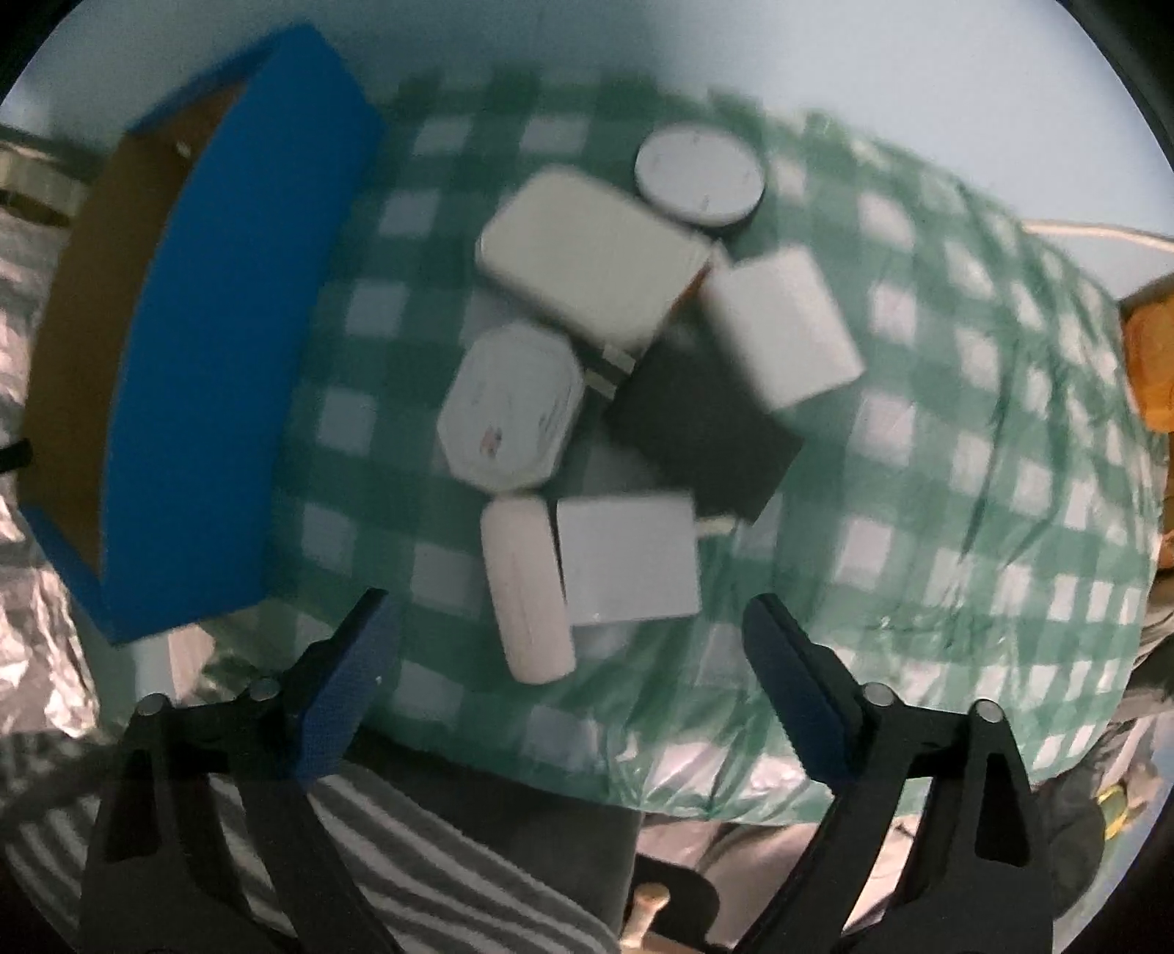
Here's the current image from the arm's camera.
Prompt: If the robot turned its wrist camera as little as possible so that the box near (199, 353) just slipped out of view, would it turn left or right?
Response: right

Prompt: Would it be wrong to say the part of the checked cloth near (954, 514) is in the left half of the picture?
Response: yes

